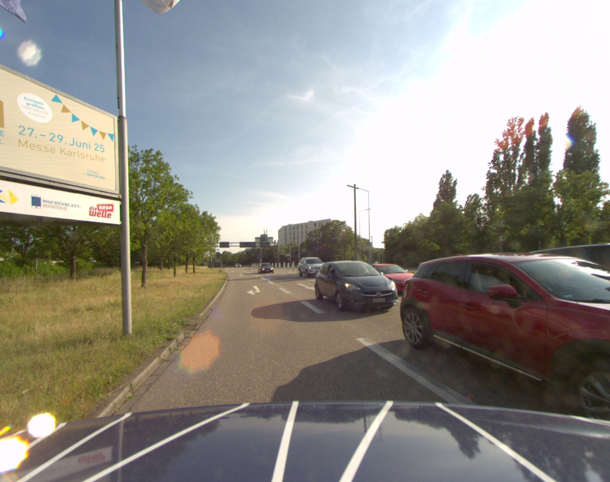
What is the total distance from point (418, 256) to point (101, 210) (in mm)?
49183

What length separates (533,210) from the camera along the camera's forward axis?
1218 inches

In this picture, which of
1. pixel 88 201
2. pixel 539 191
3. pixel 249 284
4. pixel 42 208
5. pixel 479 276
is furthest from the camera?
pixel 539 191

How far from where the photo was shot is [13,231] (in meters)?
5.24

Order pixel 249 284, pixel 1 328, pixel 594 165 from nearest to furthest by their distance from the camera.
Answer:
pixel 1 328, pixel 249 284, pixel 594 165

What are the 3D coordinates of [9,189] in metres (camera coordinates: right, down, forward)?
(-4.28, -0.73, 3.97)

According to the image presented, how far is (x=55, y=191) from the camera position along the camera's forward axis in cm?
444

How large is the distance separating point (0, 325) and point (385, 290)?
1131 centimetres

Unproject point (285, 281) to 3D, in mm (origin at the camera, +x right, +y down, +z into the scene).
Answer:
(-1561, 3277, 22091)

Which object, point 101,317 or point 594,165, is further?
point 594,165

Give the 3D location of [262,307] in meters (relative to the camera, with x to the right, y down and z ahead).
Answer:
(-1.60, 2.48, 10.14)

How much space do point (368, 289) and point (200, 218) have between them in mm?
34640

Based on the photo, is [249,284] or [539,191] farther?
[539,191]

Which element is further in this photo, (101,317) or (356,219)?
(356,219)

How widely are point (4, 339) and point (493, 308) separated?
961 centimetres

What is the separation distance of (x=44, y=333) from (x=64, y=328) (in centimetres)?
52

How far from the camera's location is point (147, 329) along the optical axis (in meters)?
6.17

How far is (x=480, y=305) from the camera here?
131 inches

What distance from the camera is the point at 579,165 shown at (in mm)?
45501

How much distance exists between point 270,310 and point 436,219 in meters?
50.5

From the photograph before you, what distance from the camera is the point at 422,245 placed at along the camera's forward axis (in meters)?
56.4

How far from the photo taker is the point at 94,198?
496 centimetres

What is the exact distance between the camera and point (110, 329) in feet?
22.1
